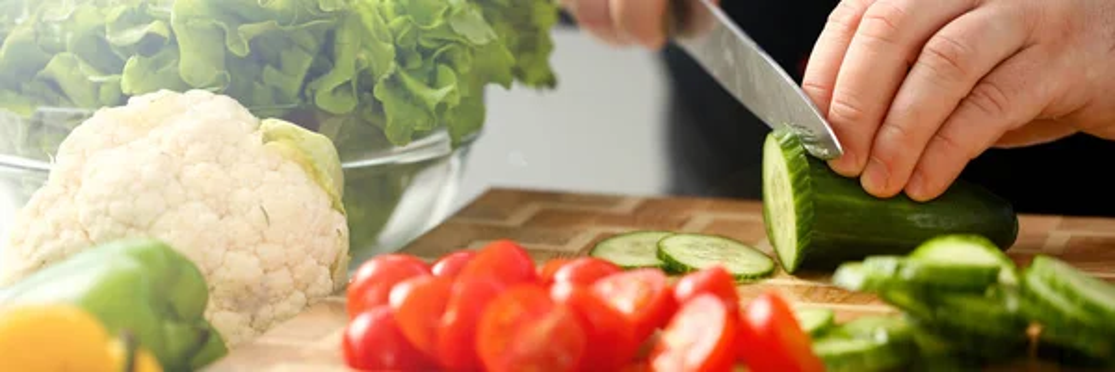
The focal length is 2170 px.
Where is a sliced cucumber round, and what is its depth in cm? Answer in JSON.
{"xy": [714, 255], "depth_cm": 78.2}
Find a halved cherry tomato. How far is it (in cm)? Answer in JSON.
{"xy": [640, 298], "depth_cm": 64.3}
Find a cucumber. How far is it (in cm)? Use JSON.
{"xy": [861, 216], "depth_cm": 77.0}
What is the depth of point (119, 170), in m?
0.712
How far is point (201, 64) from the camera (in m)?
0.767
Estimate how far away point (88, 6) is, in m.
0.773
